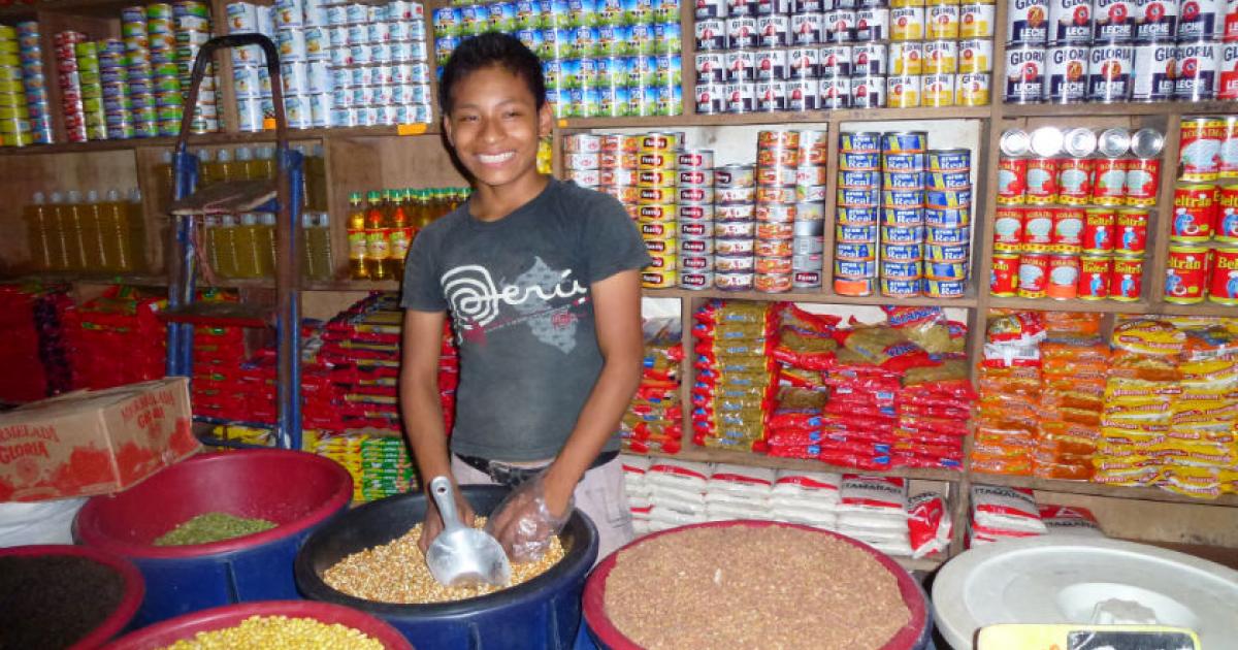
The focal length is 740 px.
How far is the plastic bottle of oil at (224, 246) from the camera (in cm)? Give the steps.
Endpoints: (222, 215), (223, 278)
Actual size ≈ 23.5 cm
Size in pixels = √((223 − 222)² + (278 − 215)²) = 63 px
Distance = focal length × actual size ÷ size in pixels = 740 × 23.5 ÷ 63 = 276.0 cm
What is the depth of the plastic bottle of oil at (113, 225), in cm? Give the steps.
Endpoints: (112, 189), (122, 272)
Actual size ≈ 33.0 cm
Size in pixels = √((122 − 112)² + (272 − 189)²) = 84 px
Distance = focal length × actual size ÷ size in pixels = 740 × 33.0 ÷ 84 = 290.7 cm
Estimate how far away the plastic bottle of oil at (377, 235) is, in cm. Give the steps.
Endpoints: (374, 190), (379, 280)
Actual size ≈ 30.8 cm
Size in pixels = √((379 − 374)² + (280 − 190)²) = 90 px
Distance = focal length × actual size ÷ size in pixels = 740 × 30.8 ÷ 90 = 253.2 cm
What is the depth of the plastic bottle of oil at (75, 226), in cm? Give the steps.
Endpoints: (69, 191), (79, 270)
Actual size ≈ 32.4 cm
Size in pixels = √((79 − 69)² + (270 − 191)²) = 80 px
Distance = focal length × actual size ÷ size in pixels = 740 × 32.4 ÷ 80 = 299.7 cm
